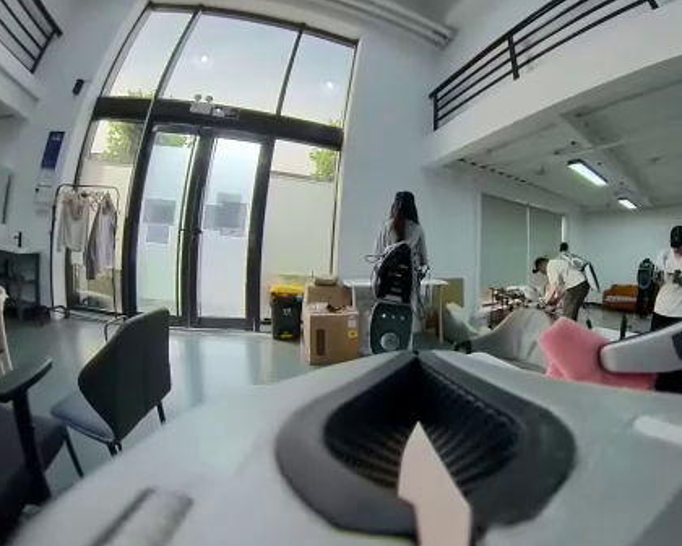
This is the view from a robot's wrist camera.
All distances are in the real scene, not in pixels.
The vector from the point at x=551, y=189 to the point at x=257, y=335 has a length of 5.43 m.
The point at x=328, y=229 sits 3.04 m from the camera.
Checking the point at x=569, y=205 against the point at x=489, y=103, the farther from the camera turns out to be the point at x=569, y=205.
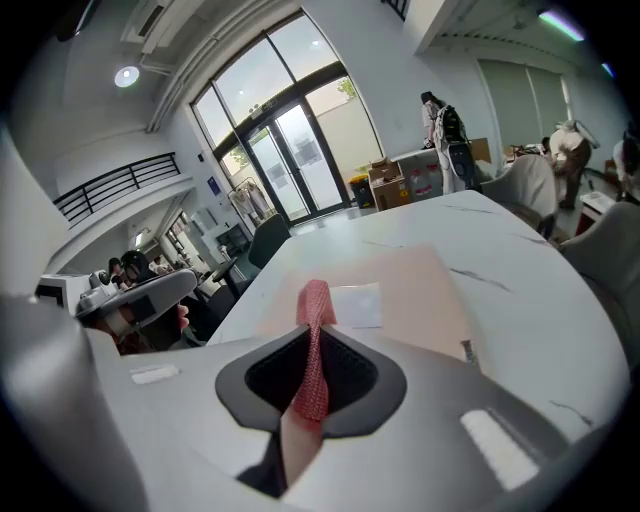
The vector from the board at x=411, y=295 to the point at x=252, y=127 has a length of 3.63 m.
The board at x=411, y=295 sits 0.19 m from the camera.
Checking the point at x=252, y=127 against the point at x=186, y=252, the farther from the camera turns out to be the point at x=186, y=252.
